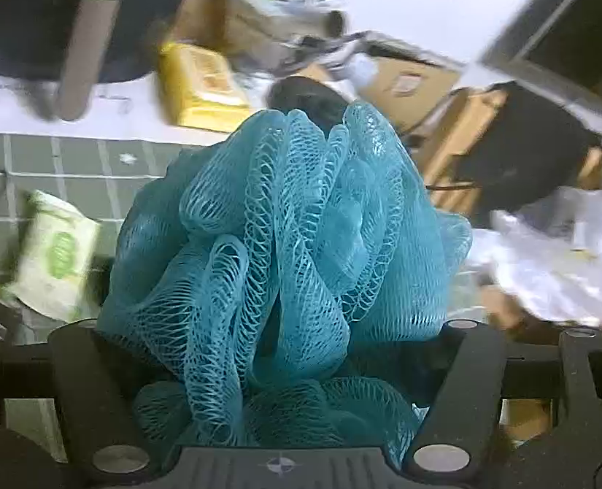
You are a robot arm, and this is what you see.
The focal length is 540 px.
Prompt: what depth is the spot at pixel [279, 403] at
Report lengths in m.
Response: The range from the camera to the spot at pixel [279, 403] is 0.098 meters.

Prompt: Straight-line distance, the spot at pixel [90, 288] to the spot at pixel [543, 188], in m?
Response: Measured point to point, the spot at pixel [90, 288] and the spot at pixel [543, 188] are 0.766 meters apart.

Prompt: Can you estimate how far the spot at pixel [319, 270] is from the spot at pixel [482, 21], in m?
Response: Measured point to point, the spot at pixel [482, 21] and the spot at pixel [319, 270] are 1.300 meters apart.

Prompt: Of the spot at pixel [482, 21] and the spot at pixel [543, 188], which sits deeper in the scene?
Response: Ranking the spot at pixel [482, 21] and the spot at pixel [543, 188] by depth, the farther comes out as the spot at pixel [482, 21].

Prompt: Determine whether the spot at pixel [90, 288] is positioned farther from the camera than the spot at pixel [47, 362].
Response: yes

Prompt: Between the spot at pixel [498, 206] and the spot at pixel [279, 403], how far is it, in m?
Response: Straight-line distance, the spot at pixel [279, 403] to the spot at pixel [498, 206]: 0.875 meters.

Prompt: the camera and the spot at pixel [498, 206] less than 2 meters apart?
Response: yes

